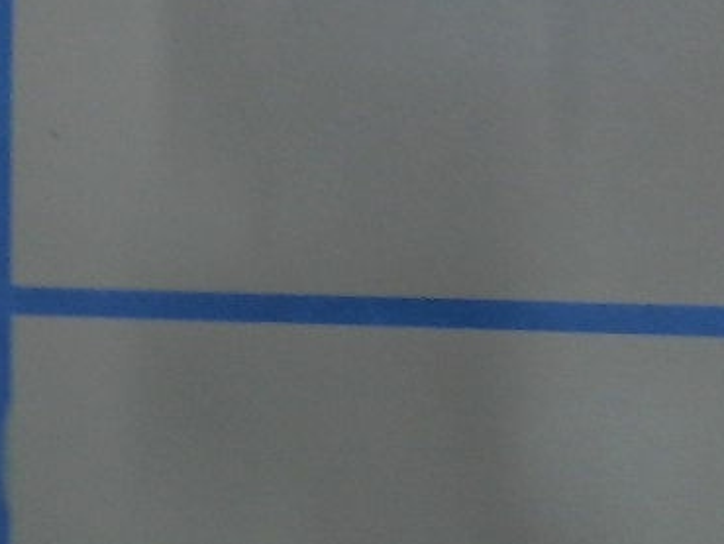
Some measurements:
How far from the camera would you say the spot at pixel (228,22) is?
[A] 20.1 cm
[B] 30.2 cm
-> B
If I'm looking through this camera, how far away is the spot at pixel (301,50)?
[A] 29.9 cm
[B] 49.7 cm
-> A
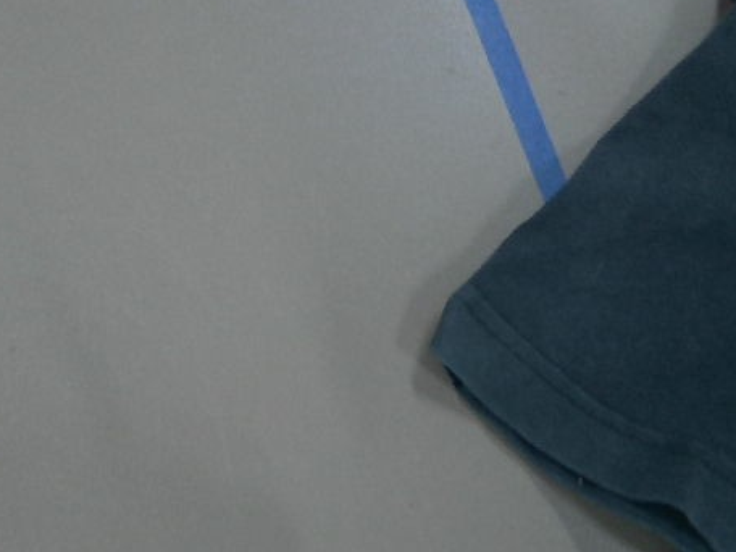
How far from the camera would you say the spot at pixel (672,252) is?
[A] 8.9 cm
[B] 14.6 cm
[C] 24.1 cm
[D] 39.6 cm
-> C
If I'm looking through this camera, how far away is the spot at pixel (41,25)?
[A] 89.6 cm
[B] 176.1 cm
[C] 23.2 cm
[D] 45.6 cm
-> C
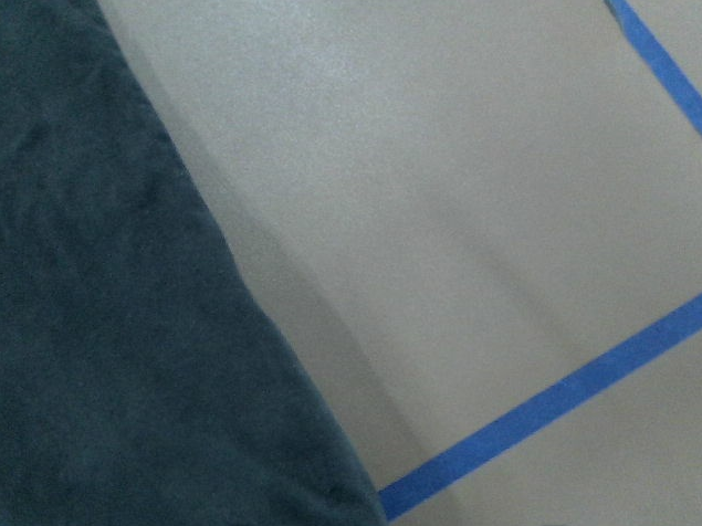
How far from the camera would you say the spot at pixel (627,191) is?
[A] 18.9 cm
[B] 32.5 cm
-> A
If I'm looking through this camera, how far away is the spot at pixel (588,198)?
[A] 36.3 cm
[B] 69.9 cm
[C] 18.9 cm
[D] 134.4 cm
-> C
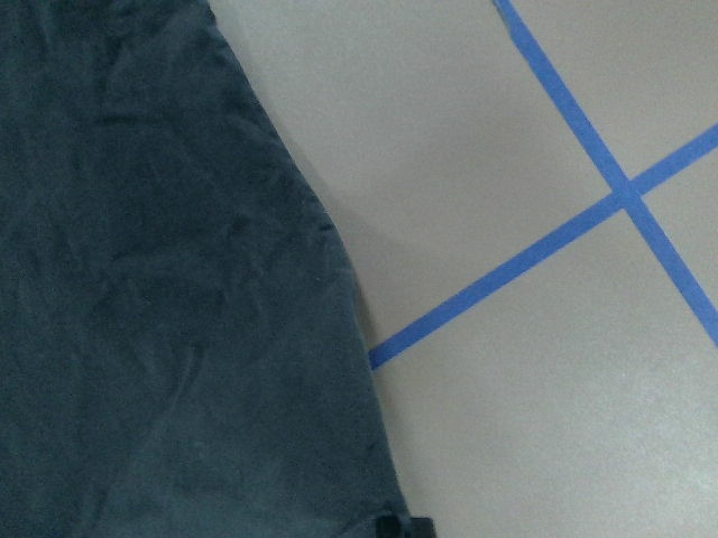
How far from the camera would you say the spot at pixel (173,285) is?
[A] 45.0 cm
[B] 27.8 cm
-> B
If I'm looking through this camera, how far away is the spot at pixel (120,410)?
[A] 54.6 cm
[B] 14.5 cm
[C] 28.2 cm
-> C
